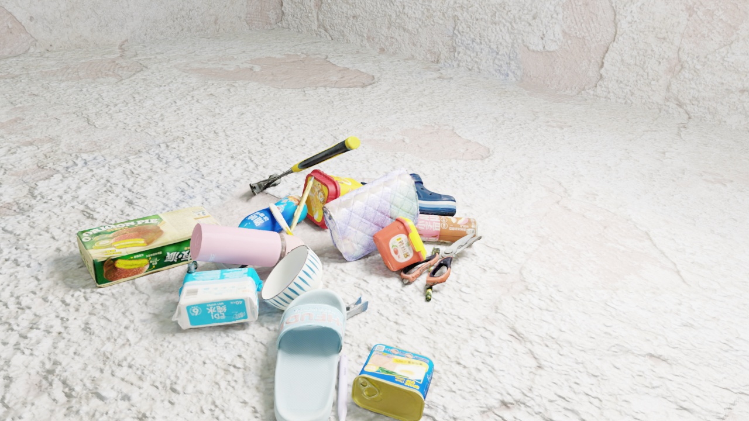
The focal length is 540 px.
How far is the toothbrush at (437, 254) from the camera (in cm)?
106.1
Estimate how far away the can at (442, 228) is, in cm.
117.8
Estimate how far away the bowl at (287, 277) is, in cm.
92.5
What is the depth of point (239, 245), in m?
0.938
